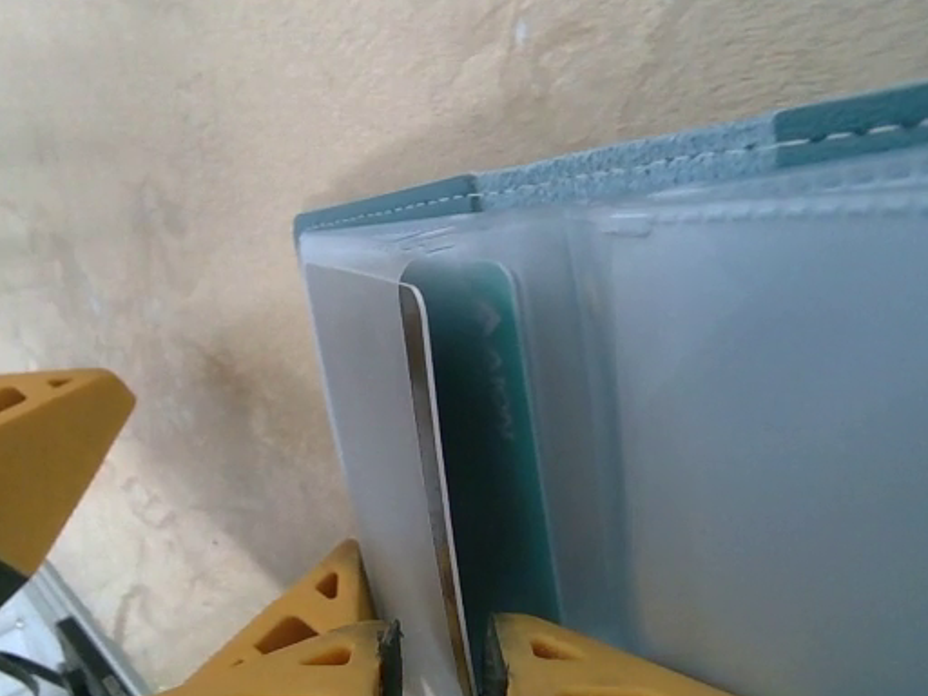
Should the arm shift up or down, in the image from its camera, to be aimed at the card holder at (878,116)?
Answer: Up.
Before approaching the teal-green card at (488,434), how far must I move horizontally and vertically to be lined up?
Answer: 0.6 cm right, 2.1 cm up.
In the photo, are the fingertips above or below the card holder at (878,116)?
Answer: Below.
